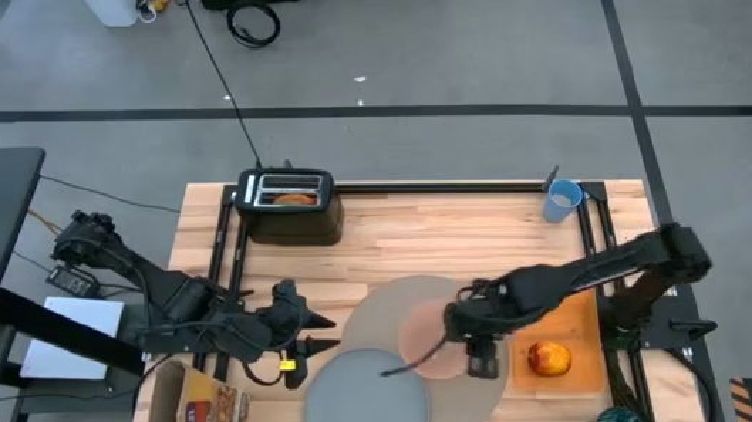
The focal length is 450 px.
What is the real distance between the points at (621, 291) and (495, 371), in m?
0.329
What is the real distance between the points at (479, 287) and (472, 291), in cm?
1.6
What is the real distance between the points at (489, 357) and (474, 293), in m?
0.120
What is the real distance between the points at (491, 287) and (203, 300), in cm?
42.5
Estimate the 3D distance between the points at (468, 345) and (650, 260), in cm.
33.5
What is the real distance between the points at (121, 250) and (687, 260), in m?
0.833
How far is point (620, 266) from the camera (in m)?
0.640
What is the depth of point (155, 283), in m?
0.648
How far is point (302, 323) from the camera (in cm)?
68.3
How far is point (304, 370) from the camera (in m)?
0.677
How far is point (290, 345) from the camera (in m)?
0.719
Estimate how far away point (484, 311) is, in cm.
68.2
